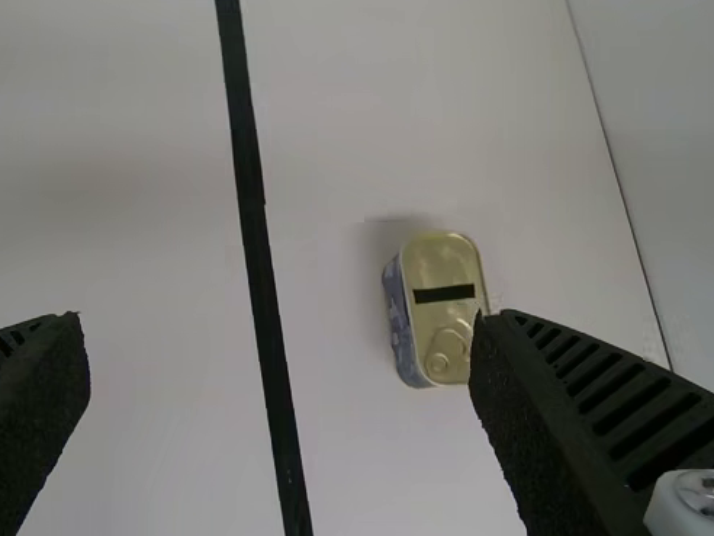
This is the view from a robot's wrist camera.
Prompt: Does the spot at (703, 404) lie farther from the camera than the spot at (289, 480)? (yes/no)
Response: no

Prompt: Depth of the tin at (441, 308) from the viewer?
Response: around 37.1cm

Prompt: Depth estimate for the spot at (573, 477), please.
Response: around 7.3cm

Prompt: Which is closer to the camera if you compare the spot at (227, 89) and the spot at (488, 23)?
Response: the spot at (227, 89)

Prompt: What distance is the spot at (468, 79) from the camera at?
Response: around 48.7cm

